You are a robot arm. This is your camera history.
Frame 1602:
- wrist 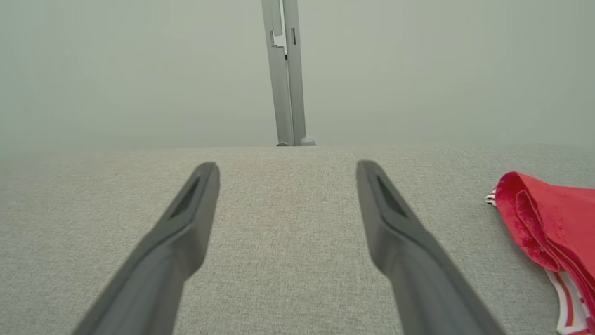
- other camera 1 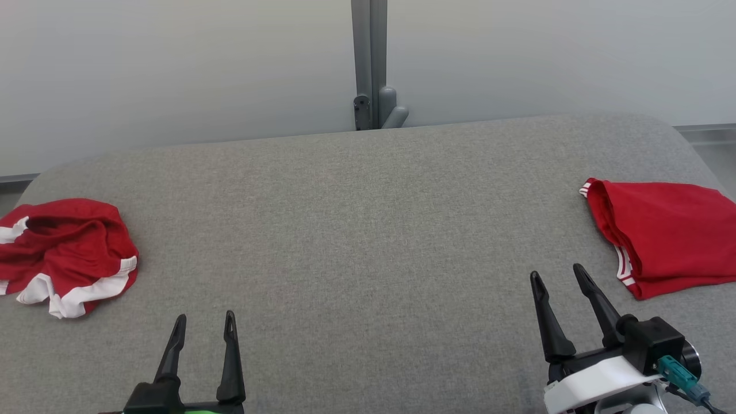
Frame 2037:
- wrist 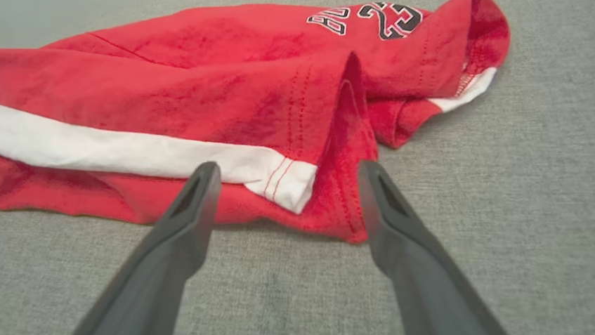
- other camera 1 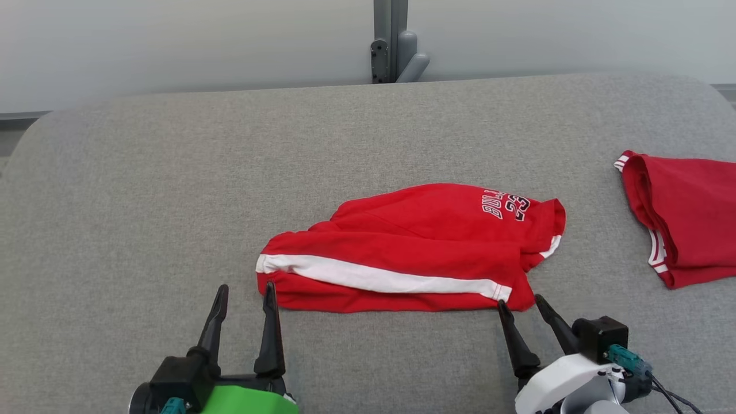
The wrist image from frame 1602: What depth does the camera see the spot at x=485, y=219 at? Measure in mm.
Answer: The spot at x=485, y=219 sits about 341 mm away.
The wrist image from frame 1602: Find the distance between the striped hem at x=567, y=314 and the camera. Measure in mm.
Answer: Roughly 245 mm from the viewpoint.
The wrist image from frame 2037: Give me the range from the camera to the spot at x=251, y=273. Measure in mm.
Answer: Roughly 149 mm from the viewpoint.
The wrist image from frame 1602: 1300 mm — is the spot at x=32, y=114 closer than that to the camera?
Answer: yes
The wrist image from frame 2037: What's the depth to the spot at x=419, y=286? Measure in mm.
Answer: Around 73 mm.
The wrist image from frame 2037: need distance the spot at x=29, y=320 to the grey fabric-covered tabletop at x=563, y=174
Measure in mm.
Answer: I get 246 mm.
